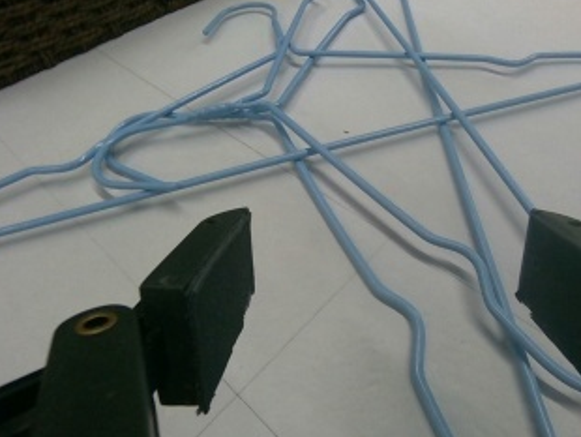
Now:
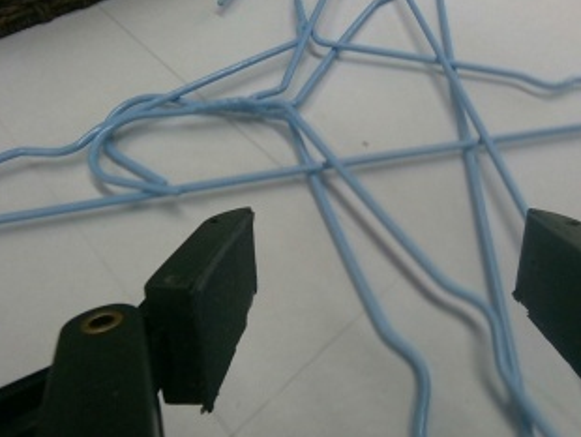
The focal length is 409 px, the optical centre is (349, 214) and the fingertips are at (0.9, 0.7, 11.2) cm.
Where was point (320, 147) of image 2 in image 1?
[304, 136]
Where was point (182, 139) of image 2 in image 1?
[177, 147]
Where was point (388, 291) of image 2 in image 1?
[378, 253]
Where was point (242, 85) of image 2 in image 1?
[229, 97]
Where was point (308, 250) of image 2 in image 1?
[299, 226]
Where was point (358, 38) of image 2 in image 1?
[333, 46]
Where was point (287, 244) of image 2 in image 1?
[279, 223]
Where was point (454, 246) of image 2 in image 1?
[437, 207]
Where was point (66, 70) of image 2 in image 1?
[70, 103]
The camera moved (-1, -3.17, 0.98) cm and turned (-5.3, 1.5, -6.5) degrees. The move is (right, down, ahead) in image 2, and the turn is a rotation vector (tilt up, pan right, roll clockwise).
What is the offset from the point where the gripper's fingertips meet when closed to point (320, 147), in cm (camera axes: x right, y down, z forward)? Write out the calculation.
Match in image 1: (304, 136)
Lens distortion: small
Corrected for the turn = (304, 136) rotated by (5.3, -1.5, 6.5) degrees = (304, 90)
Disparity in y = 90 - 147 = -57 px
Pixels from centre = 90 - 214 = -124 px
Depth = (focal length × move down - pixels from centre × move ahead) / disparity = (409 × (-3.17) - (-124) × 0.98) / (-57) = (-1296.53 - (-121.52)) / (-57) = -1175.01 / (-57) = 20.6 cm
Right of the camera = (x - centre x) × depth / focal length = (320 - 349) × 20.6 / 409 = -1.5 cm
Down from the camera = (y - centre y) × depth / focal length = (147 - 214) × 20.6 / 409 = -3.4 cm
From the fingertips = (right, down, depth) - fingertips = (-1.5, -3.4, 20.6) - (0.9, 0.7, 11.2) = (-2.4, -4.1, 9.4) cm
Between the fingers? no
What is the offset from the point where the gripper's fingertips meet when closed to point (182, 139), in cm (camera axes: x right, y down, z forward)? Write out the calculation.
Match in image 1: (177, 147)
Lens distortion: small
Corrected for the turn = (177, 147) rotated by (5.3, -1.5, 6.5) degrees = (171, 86)
Disparity in y = 86 - 139 = -53 px
Pixels from centre = 86 - 214 = -128 px
Depth = (focal length × move down - pixels from centre × move ahead) / disparity = (409 × (-3.17) - (-128) × 0.98) / (-53) = (-1296.53 - (-125.44)) / (-53) = -1171.09 / (-53) = 22.1 cm
Right of the camera = (x - centre x) × depth / focal length = (182 - 349) × 22.1 / 409 = -9.0 cm
Down from the camera = (y - centre y) × depth / focal length = (139 - 214) × 22.1 / 409 = -4.1 cm
From the fingertips = (right, down, depth) - fingertips = (-9.0, -4.1, 22.1) - (0.9, 0.7, 11.2) = (-9.9, -4.8, 10.9) cm
Between the fingers? no
